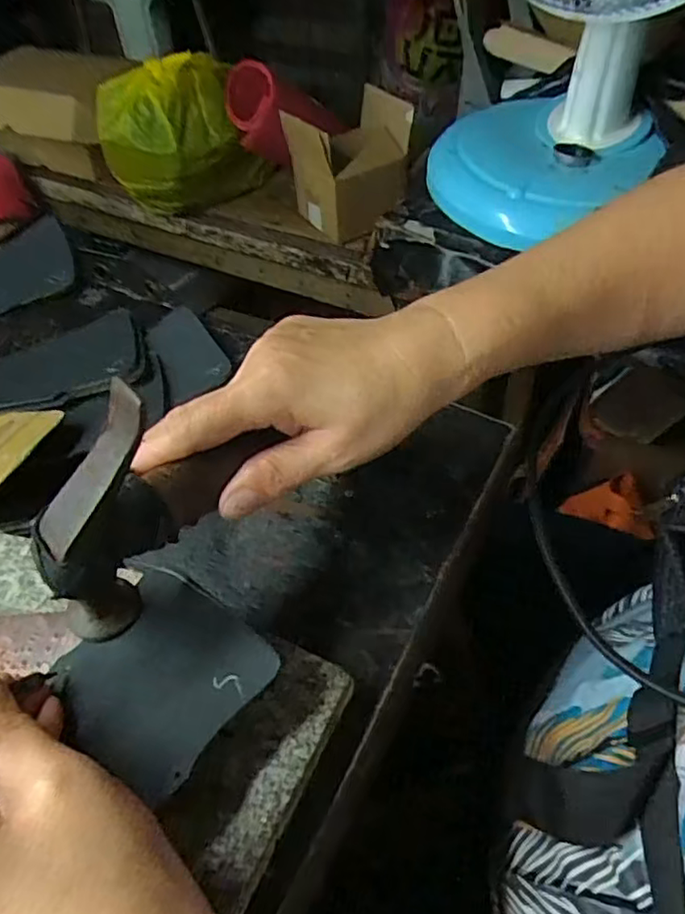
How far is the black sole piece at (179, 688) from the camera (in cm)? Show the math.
Endpoints: (222, 604), (90, 756)
True size ~ 8.2 cm
Apparent size = sqrt((222 - 90)**2 + (756 - 604)**2) = 201 px
Focal length ~ 610 px
Distance from the camera = focal length * true size / apparent size = 610 * 8.2 / 201 = 24.9 cm
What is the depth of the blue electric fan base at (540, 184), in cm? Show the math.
Endpoints: (452, 222), (649, 113)
True size ~ 24.9 cm
Apparent size = sqrt((649 - 452)**2 + (222 - 113)**2) = 225 px
Distance from the camera = focal length * true size / apparent size = 610 * 24.9 / 225 = 67.5 cm
